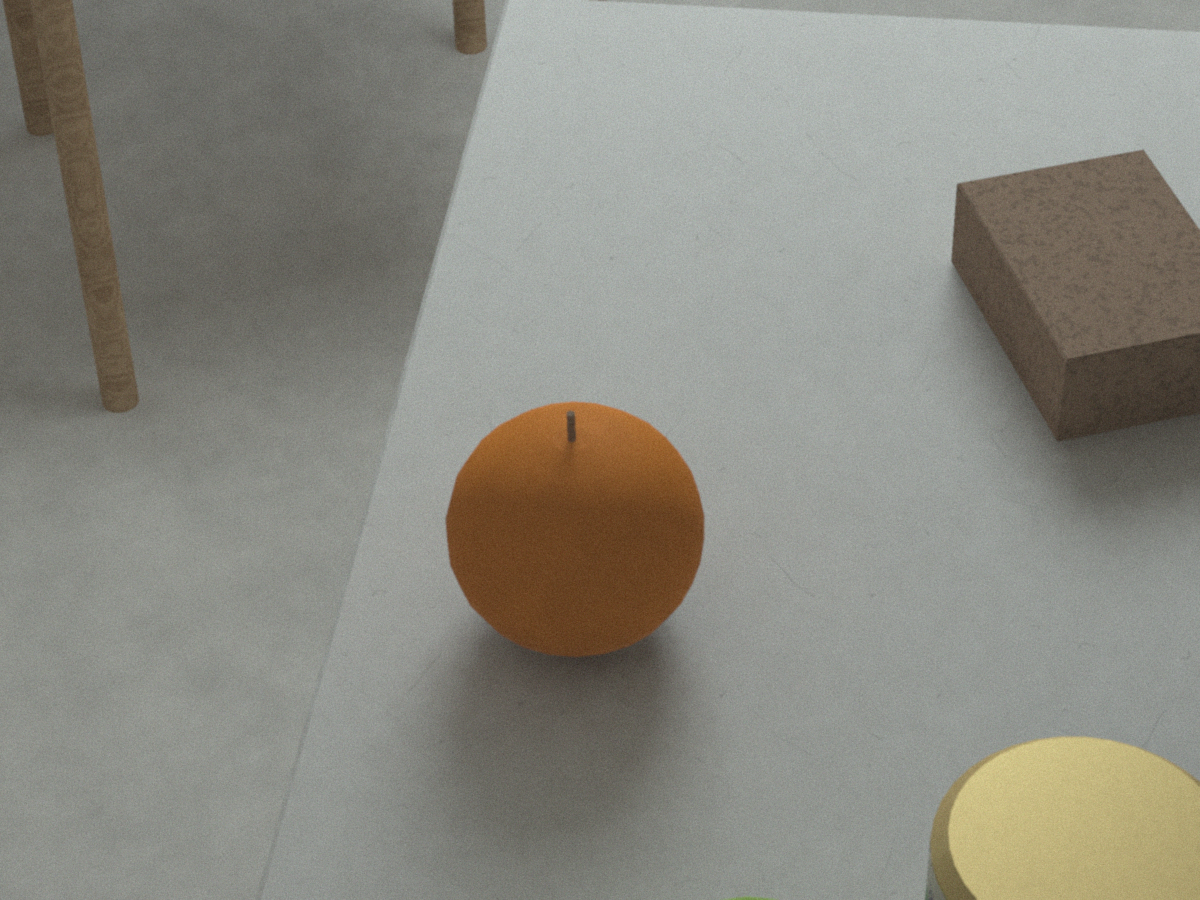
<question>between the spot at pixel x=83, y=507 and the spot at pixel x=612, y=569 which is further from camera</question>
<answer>spot at pixel x=83, y=507</answer>
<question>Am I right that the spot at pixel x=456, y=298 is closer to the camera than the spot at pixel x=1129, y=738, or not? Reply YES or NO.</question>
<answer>NO</answer>
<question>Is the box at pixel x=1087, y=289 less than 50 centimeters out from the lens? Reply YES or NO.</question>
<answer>NO</answer>
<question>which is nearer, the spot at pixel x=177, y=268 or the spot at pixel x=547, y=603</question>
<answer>spot at pixel x=547, y=603</answer>
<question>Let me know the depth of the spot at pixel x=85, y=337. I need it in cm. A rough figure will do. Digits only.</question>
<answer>228</answer>
